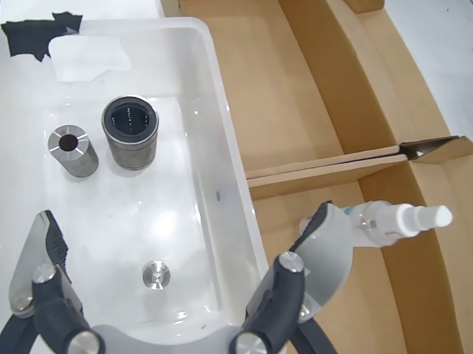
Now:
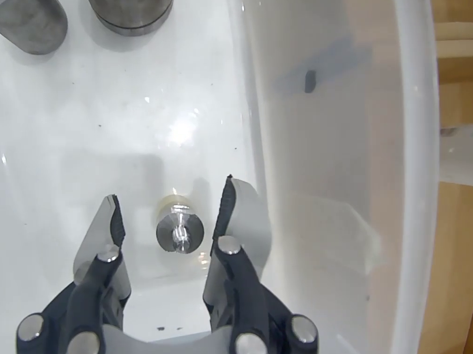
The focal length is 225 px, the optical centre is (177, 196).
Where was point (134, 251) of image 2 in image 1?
[125, 300]
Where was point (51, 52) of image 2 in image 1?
[87, 176]
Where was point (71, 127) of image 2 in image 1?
[93, 217]
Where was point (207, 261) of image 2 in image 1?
[178, 308]
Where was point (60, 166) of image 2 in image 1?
[83, 240]
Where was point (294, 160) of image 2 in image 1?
[220, 234]
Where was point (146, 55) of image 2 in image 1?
[140, 179]
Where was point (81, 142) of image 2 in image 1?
[98, 226]
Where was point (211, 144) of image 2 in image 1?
[177, 227]
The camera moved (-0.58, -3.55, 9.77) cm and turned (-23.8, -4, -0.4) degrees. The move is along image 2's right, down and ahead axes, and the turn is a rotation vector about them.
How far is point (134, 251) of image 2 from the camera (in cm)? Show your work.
In image 1: (125, 300)
Lens distortion: small
Without the rotation = (125, 300) rotated by (23.8, 4, 0.4) degrees = (145, 199)
Parallax in y = 199 - 251 = -52 px
Pixels from centre = 199 - 196 = 3 px
Depth = (focal length * move down - pixels from centre * move ahead) / parallax = (225 * (-3.55) - 3 * 9.77) / (-52) = (-798.75 - 29.31) / (-52) = -828.06 / (-52) = 15.9 cm
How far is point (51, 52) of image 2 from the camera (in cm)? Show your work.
In image 1: (87, 176)
Lens distortion: too large to triangulate
Estimated depth: about 13.8 cm
